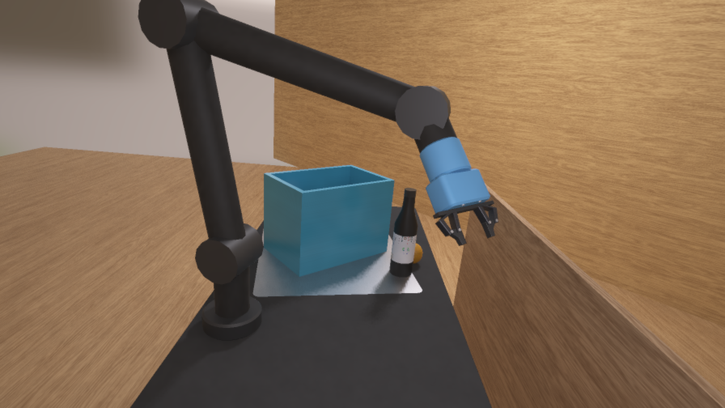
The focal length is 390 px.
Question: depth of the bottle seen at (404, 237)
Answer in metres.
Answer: 0.982 meters.

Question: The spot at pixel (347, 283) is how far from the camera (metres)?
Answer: 0.964 meters.

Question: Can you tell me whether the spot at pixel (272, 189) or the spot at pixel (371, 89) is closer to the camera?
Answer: The spot at pixel (371, 89).

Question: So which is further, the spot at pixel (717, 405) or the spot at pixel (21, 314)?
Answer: The spot at pixel (21, 314).

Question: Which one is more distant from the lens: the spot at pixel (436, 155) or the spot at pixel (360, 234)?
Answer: The spot at pixel (360, 234).

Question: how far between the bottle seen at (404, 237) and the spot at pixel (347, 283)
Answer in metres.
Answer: 0.184 meters.

